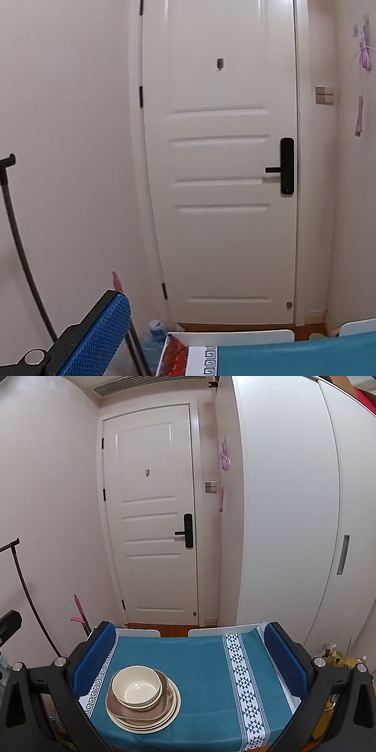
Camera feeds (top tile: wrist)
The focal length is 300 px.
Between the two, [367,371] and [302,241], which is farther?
[302,241]

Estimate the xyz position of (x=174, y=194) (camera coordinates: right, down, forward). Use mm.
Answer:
(-71, 30, 1612)

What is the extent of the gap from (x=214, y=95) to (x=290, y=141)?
44.1 centimetres

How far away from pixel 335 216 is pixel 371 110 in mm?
653

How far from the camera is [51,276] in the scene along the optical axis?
89.9cm

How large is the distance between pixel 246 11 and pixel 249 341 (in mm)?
1453

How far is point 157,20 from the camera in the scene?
1.450 m

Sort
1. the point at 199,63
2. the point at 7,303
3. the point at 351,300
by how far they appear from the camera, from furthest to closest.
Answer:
the point at 199,63
the point at 351,300
the point at 7,303

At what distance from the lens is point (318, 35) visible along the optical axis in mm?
1262

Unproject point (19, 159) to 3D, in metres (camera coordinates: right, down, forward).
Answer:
(-0.516, -0.096, 0.802)

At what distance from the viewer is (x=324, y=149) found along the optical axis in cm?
135.1

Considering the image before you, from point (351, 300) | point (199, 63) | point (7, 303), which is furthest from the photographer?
point (199, 63)

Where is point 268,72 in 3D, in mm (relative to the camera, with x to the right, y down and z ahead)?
(369, -577, 1360)

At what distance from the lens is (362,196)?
38.82 inches

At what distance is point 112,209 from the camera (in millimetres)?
1360

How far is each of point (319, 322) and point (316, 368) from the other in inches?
46.75

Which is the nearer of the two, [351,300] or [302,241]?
[351,300]

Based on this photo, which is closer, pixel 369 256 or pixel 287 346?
pixel 287 346

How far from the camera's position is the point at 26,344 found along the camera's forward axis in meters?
0.715

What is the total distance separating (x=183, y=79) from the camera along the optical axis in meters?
1.479

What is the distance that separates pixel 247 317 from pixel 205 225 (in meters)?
0.620

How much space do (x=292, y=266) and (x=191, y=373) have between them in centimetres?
109.7

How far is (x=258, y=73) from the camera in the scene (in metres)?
1.376
